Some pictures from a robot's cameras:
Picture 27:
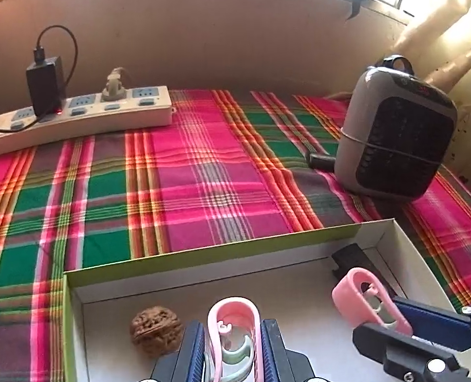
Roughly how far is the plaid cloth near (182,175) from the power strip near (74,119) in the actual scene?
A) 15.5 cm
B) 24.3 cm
A
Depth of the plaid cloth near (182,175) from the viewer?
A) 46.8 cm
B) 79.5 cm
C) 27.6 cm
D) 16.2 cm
C
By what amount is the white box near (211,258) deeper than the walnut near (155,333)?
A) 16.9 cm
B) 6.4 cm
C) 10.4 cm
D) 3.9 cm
D
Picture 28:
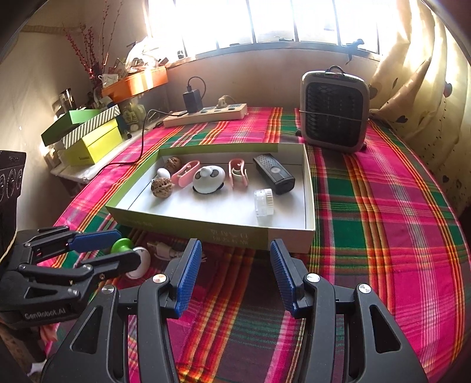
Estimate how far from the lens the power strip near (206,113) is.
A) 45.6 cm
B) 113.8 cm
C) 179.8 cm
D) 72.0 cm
A
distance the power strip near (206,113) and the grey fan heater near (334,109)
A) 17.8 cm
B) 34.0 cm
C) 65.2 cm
B
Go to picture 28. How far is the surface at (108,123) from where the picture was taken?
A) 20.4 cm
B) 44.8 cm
B
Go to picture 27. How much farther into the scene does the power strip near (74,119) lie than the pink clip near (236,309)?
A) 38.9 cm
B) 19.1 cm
B
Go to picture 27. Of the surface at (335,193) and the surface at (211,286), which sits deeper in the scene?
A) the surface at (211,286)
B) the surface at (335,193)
B
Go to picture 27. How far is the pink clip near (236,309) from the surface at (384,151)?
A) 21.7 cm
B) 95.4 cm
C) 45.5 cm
A
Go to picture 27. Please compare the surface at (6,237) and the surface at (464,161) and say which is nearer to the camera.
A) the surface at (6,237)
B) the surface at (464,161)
A
